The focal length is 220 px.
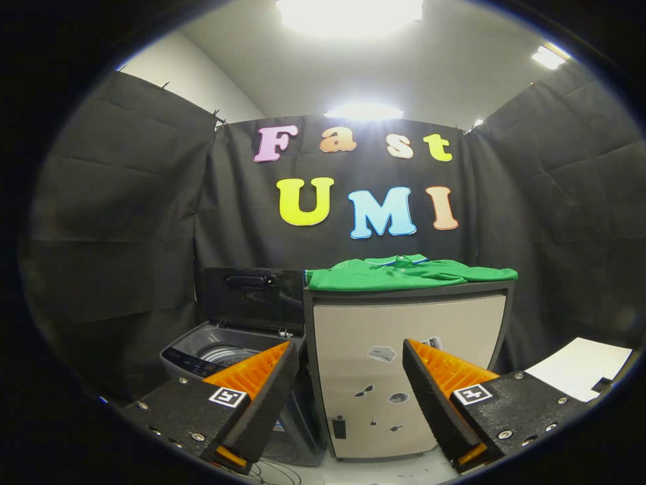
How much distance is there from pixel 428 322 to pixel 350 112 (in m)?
1.630

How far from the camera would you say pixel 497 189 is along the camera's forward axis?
92.0 centimetres

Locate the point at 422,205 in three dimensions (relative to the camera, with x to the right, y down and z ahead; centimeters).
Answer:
(54.6, -24.2, 112.6)

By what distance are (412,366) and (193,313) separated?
1181 millimetres

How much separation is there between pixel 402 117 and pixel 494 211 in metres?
1.078

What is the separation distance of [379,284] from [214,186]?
1.155 metres

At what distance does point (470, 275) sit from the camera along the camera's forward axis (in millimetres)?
345

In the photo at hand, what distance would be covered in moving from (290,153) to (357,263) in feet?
3.385

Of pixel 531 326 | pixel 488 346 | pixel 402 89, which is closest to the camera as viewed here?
pixel 488 346

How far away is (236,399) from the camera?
6.3 centimetres

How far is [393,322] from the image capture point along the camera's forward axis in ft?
1.067

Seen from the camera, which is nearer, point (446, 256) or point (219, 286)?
point (219, 286)

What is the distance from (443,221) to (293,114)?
8.132 ft

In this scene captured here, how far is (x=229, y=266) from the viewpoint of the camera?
1088mm

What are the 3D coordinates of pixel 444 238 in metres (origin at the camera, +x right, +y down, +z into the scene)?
(0.662, -0.033, 1.080)

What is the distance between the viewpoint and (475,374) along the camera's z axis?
0.072 metres

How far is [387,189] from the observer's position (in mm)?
1174

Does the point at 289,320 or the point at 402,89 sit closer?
the point at 289,320

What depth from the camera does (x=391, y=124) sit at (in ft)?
4.208

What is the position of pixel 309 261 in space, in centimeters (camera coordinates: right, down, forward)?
(-7.3, 11.3, 113.6)

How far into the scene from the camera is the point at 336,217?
1.184 meters

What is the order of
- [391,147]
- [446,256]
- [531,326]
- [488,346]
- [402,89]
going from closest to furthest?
[488,346]
[531,326]
[446,256]
[391,147]
[402,89]

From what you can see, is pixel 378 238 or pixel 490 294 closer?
pixel 490 294
